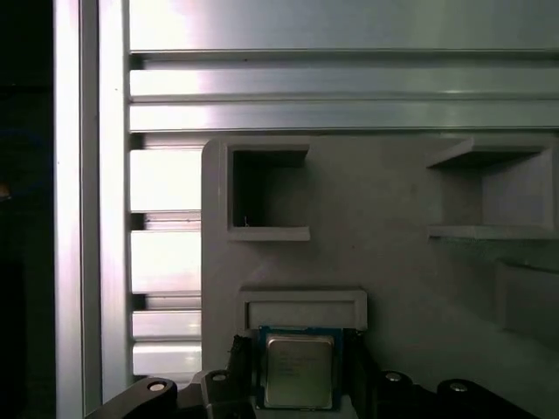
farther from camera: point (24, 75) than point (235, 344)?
yes
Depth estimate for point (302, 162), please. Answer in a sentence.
Point (302, 162) lies at roughly 156 millimeters from the camera.
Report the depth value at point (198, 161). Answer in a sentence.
Point (198, 161) sits 172 millimeters from the camera.
